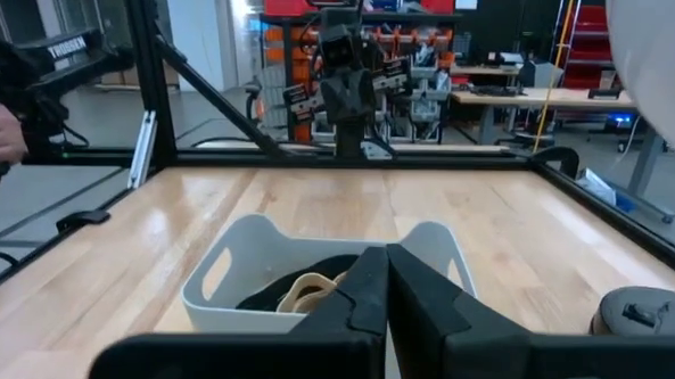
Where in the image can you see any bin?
228,296
